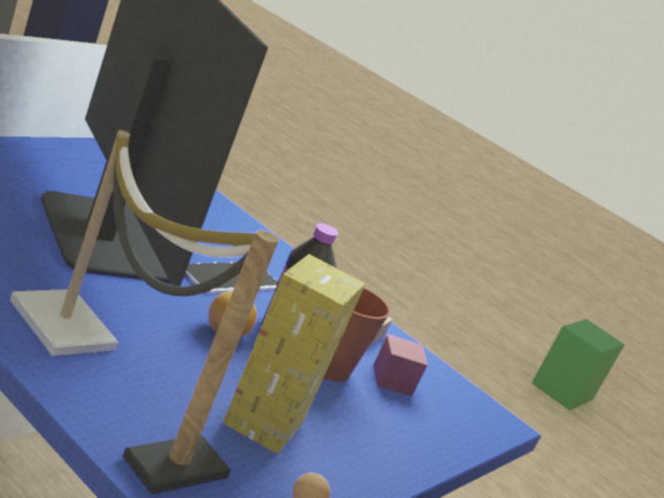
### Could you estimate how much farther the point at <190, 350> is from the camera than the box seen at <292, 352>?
around 0.16 meters

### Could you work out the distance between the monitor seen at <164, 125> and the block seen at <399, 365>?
around 0.44 meters

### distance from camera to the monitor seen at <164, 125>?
around 1.28 meters

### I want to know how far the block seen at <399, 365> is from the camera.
around 1.31 meters

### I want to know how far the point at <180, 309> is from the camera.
around 1.31 meters

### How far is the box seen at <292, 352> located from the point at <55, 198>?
around 0.55 meters

